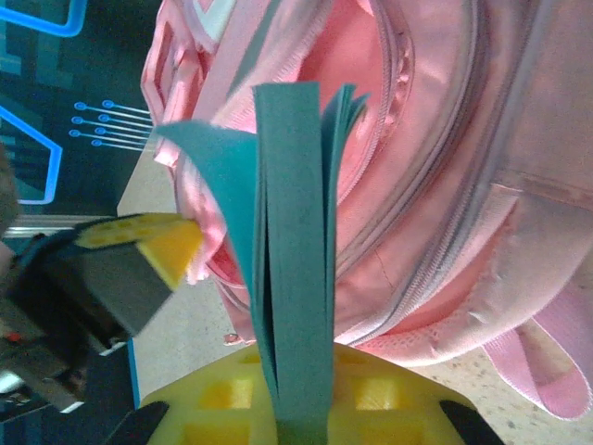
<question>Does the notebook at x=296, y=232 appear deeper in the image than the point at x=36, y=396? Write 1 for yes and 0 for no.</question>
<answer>0</answer>
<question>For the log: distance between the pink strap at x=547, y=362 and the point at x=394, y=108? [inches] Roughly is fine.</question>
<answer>Approximately 6 inches.</answer>
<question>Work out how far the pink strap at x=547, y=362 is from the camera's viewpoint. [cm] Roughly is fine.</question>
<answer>Approximately 17 centimeters.</answer>
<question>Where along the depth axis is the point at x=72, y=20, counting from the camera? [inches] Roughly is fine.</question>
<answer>Approximately 19 inches.</answer>
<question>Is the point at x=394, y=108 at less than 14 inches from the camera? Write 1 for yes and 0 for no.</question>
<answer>1</answer>
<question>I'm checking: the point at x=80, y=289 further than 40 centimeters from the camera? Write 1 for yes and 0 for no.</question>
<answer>0</answer>
